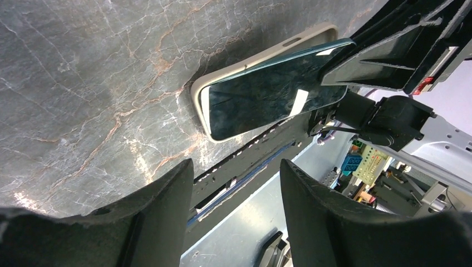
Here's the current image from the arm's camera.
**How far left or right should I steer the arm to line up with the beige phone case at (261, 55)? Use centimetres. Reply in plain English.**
2.0 cm to the right to line up with the beige phone case at (261, 55).

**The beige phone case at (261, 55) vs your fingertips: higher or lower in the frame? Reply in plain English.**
The beige phone case at (261, 55) is higher in the frame.

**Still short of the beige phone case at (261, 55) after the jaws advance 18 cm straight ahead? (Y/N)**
N.

